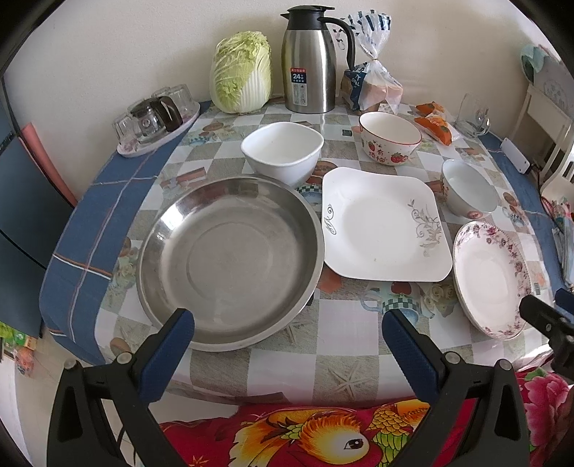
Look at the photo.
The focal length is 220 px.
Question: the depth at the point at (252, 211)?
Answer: 31.1 cm

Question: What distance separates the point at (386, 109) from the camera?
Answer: 42.9 cm

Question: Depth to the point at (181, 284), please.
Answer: 25.5 cm

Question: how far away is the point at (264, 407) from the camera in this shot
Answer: 16.8 cm

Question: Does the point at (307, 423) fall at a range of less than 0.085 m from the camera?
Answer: no

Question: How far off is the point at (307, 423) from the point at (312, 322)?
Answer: 11.2 cm

